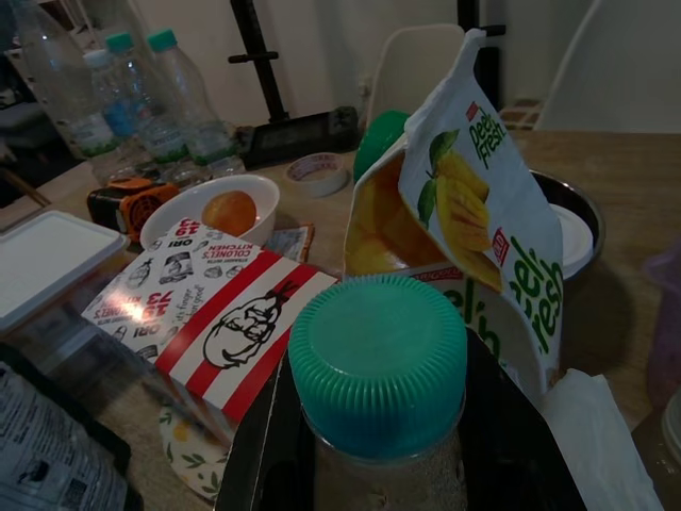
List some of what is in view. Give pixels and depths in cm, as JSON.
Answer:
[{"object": "cap", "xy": [378, 363], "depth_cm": 6.4}, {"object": "opened juice carton", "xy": [468, 228], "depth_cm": 12.3}]

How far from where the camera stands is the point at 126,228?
0.506m

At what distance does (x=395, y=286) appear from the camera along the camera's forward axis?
0.080 meters

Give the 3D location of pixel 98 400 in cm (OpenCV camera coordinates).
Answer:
(-20.3, 12.6, 36.1)

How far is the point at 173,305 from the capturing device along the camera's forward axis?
28.9cm

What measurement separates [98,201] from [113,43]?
0.198m

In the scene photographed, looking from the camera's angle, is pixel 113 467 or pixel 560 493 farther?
pixel 113 467

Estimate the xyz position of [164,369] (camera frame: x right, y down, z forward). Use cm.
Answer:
(-10.3, 7.0, 25.3)

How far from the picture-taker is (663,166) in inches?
18.36

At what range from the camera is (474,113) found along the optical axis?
13.5cm

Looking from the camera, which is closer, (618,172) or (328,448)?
(328,448)

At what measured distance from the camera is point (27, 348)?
1.073 feet

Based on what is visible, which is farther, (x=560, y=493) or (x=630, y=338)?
(x=630, y=338)

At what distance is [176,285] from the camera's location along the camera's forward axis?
30.2 centimetres

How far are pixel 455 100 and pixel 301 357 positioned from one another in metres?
0.093

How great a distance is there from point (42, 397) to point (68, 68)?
1.626 feet

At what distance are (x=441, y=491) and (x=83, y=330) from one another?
1.204ft

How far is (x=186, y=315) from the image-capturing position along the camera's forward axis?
0.914ft
